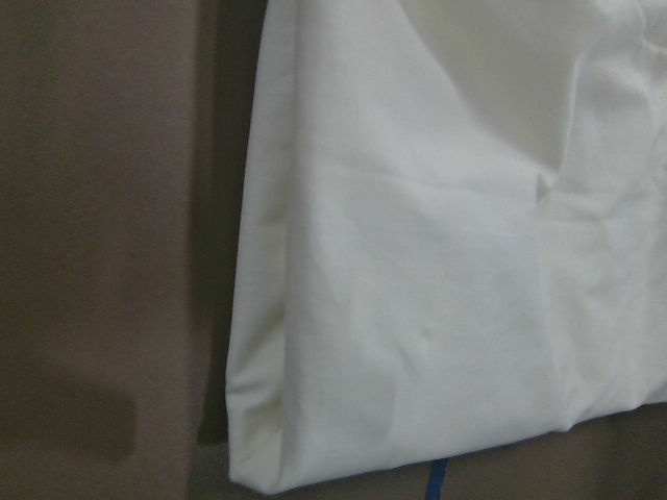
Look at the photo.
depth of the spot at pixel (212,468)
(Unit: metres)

0.171 metres

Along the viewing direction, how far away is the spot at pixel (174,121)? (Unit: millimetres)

155 millimetres

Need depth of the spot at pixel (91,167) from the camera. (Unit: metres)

0.144 metres

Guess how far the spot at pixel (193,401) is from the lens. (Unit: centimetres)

16.6 centimetres

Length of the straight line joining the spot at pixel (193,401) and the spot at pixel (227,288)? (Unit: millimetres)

40 millimetres

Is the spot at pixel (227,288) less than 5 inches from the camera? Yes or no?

No

